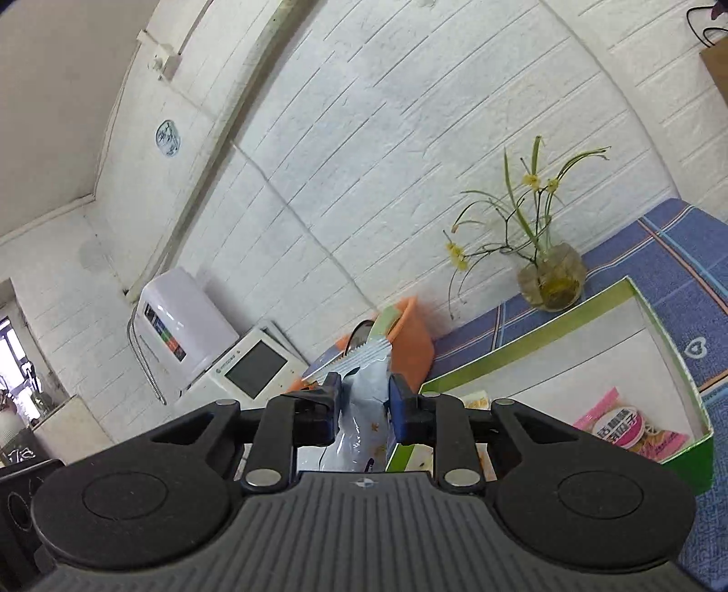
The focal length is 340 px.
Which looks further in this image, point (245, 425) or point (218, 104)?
point (218, 104)

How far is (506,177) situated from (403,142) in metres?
0.198

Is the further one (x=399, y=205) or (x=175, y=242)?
(x=175, y=242)

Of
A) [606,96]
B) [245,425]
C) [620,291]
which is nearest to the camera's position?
[245,425]

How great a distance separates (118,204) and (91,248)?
227 millimetres

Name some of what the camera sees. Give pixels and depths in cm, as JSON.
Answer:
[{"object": "green box", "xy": [523, 345], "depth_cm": 33.8}, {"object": "white appliance", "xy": [181, 328], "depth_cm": 78.8}, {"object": "crinkled white packet", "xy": [361, 394], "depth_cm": 13.3}, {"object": "pink snack pack", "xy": [629, 426], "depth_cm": 17.4}]

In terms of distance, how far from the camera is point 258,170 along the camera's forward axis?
71.9cm

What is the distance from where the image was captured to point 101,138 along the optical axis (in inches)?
35.76

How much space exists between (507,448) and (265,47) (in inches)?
28.85

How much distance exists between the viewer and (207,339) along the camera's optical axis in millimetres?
824

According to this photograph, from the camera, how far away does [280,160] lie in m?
0.685

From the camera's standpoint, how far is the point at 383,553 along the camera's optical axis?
3.9cm

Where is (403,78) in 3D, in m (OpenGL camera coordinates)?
(0.065, 0.386, -0.510)

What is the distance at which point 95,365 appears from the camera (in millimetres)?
894

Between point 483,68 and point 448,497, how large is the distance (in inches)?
23.69

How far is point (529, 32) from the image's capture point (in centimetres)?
38.0

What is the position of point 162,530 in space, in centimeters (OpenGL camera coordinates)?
(-3.2, -3.7, -3.6)

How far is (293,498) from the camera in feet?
0.167
